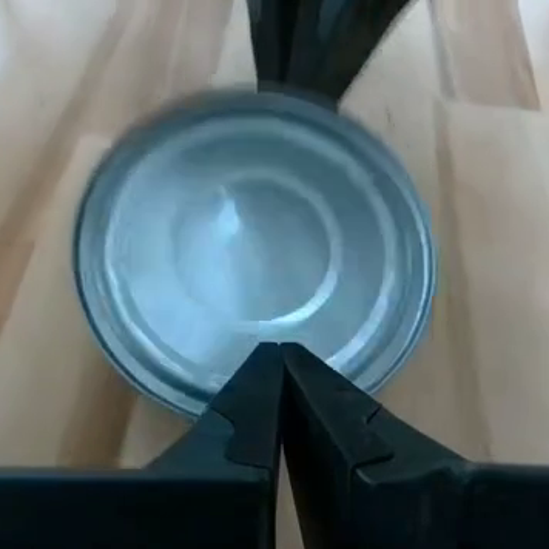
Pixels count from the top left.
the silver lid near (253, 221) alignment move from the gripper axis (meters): left by 0.006, up by 0.028
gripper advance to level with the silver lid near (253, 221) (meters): 0.022
